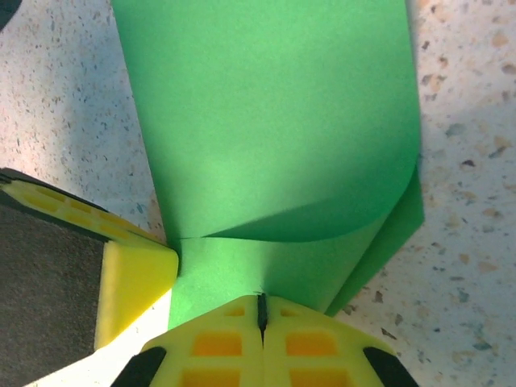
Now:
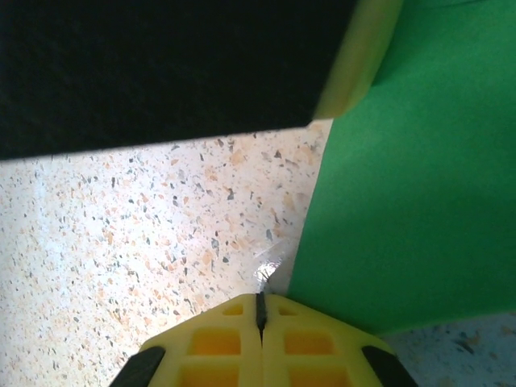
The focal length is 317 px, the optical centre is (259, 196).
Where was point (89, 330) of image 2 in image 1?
out of view
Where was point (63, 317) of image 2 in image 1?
out of view
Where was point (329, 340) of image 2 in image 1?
on the gripper
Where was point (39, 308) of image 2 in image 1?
out of view
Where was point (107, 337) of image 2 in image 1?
out of view
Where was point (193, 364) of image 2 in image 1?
on the gripper
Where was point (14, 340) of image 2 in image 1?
out of view
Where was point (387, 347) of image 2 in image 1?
on the gripper
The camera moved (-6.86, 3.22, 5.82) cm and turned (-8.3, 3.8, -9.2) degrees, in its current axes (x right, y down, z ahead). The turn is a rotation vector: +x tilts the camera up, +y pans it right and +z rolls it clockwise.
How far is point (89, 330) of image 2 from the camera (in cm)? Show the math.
Same point in image 1: out of view, so can't triangulate
Estimated depth ≈ 15.3 cm
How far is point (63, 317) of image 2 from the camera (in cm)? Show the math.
Same point in image 1: out of view, so can't triangulate
Estimated depth ≈ 16.6 cm
